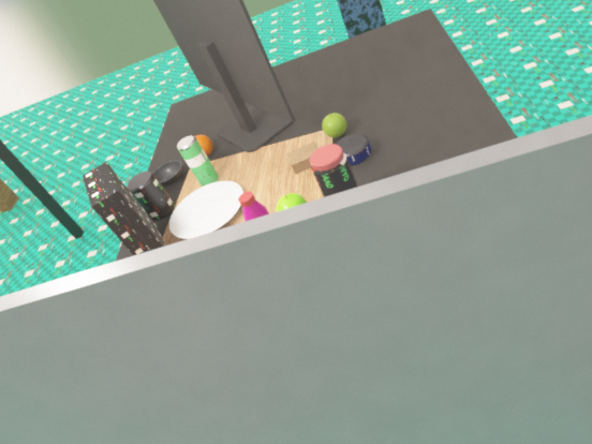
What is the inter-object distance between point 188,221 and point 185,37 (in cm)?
55.4

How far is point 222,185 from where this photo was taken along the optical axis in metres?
1.261

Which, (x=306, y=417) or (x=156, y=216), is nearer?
(x=306, y=417)

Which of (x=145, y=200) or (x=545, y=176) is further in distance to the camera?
(x=145, y=200)

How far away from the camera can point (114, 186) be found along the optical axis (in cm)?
102.9

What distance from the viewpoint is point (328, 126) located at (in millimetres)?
1215

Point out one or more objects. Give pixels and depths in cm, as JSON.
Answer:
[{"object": "monitor", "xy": [225, 57], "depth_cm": 125.6}, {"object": "jar", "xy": [331, 169], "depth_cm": 93.8}, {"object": "can", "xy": [355, 148], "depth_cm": 112.8}, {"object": "plate", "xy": [205, 209], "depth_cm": 122.8}]

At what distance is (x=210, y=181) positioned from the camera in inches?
50.93

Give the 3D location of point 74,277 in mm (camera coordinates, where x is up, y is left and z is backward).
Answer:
(-49, 198, -450)

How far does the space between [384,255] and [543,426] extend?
39.4 cm

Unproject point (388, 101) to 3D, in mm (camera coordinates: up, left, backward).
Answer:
(316, -242, -1286)

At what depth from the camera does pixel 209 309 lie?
45.9 centimetres

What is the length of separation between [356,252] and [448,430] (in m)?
0.352

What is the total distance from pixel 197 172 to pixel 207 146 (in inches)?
6.06

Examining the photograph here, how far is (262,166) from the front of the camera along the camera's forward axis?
4.202ft

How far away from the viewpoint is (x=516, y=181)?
14.46 inches

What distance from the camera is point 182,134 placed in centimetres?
159.5

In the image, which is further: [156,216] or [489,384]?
[156,216]
